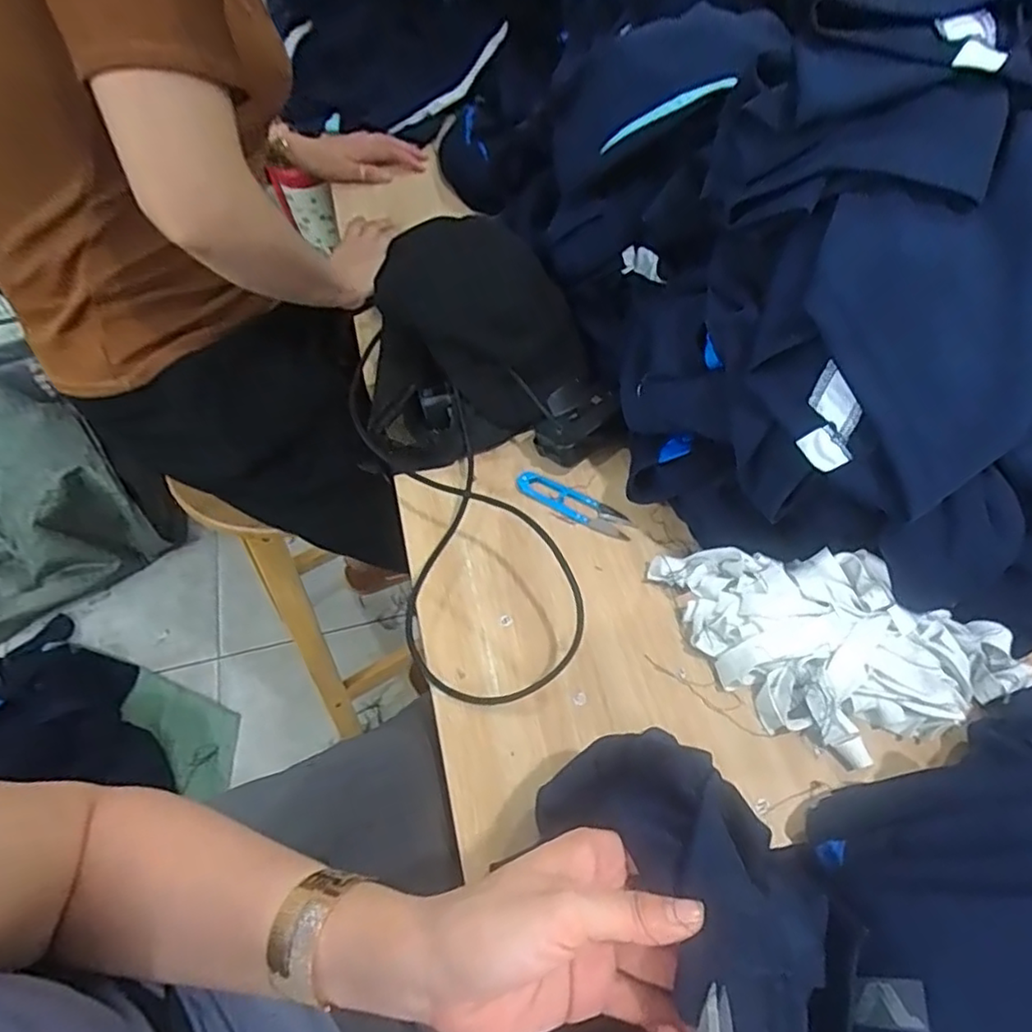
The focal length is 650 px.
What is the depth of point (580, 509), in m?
0.613
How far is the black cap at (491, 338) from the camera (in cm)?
64.6
